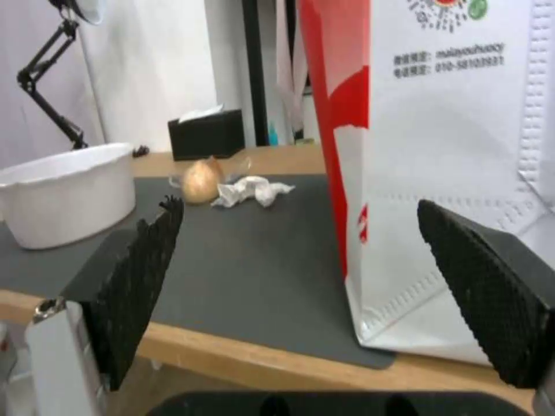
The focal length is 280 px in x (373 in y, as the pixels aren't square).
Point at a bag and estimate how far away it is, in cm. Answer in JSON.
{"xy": [434, 96], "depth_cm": 17.3}
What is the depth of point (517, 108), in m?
0.157
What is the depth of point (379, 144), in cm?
19.2
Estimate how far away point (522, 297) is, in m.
0.071
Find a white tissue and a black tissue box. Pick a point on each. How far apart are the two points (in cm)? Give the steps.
White tissue: pixel (257, 186), depth ≈ 51.0 cm
Black tissue box: pixel (217, 134), depth ≈ 84.9 cm
Difference across the image ≈ 20.1 cm
Depth difference = 84.9 − 51.0 = 33.9 cm
Straight-line distance = √(difference across the image² + depth difference²) = √(20.1² + 33.9²) = 39.4 cm
